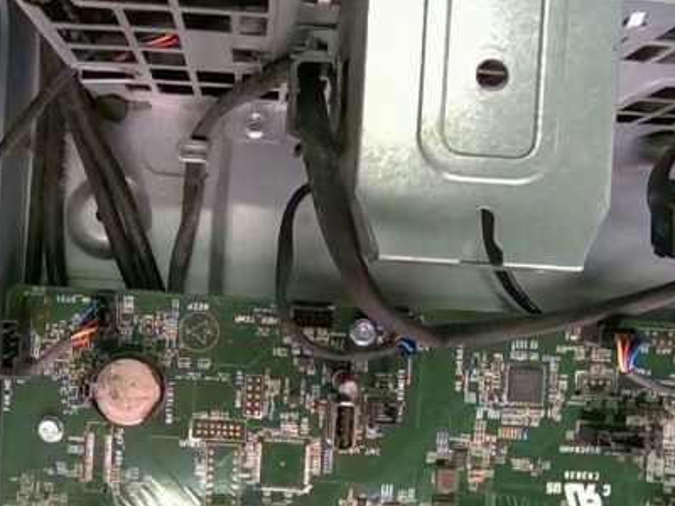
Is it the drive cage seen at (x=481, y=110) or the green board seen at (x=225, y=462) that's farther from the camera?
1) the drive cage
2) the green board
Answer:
2
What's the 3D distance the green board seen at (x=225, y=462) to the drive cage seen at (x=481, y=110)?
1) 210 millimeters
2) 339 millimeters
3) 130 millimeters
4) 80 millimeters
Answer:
3
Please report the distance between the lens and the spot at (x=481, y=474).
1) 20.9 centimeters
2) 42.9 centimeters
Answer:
1
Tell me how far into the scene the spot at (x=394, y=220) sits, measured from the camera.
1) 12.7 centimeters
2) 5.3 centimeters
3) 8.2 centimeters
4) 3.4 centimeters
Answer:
1
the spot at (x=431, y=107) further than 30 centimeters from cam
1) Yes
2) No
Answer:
2
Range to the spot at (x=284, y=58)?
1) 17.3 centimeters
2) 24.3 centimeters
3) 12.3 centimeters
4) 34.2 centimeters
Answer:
1
